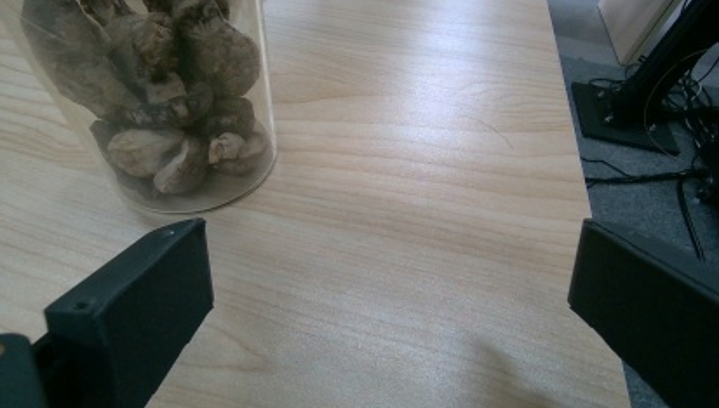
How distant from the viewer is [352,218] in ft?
0.45

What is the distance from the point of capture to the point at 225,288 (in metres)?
0.12

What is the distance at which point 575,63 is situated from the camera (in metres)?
1.51

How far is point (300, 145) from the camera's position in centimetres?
15.8

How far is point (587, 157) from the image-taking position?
1.17m

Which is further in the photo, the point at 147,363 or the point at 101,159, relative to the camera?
the point at 101,159

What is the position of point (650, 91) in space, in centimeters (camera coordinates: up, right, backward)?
(35.1, 90.8, -117.9)

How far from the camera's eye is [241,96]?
0.12 m

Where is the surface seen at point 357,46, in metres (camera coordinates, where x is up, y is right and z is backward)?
(0.088, -0.001, -0.210)

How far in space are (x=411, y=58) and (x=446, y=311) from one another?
0.14 metres

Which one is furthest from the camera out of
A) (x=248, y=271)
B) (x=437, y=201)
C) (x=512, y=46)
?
(x=512, y=46)

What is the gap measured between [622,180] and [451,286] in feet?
4.08

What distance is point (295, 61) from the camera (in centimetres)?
19.7

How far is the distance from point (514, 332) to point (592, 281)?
36 millimetres

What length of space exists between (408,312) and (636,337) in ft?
0.19

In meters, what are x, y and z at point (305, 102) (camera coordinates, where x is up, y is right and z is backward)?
(0.048, -0.025, -0.176)

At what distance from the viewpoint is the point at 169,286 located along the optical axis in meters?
0.07

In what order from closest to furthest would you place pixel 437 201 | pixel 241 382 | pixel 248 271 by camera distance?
pixel 241 382, pixel 248 271, pixel 437 201

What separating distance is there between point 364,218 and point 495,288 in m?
0.05

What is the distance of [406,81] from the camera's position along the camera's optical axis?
193 millimetres

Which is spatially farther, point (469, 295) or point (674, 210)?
point (674, 210)

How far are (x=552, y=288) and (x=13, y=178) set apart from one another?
195mm
